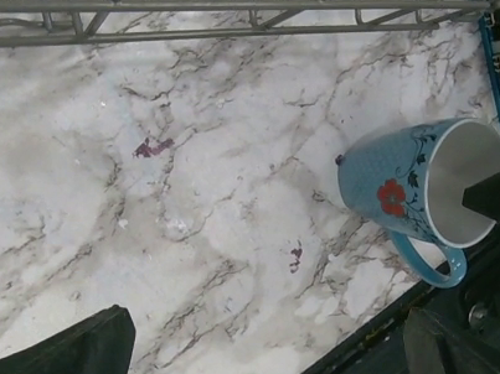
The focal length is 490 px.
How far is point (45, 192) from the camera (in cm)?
27.5
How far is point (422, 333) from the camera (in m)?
0.139
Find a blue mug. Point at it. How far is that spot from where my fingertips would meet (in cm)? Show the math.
Where the fingertips would meet: at (267, 321), depth: about 14.9 cm
Blue mug: at (405, 178), depth: about 30.8 cm
Ahead = object depth - fingertip depth = 30.8 - 14.9 = 15.9 cm
Right of the fingertips: about 8.0 cm
Down from the fingertips: about -7.0 cm
Straight-line distance = sqrt(ahead^2 + right^2 + down^2) = sqrt(15.9^2 + 8.0^2 + (-7.0)^2) = 19.1 cm
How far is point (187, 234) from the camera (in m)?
0.325
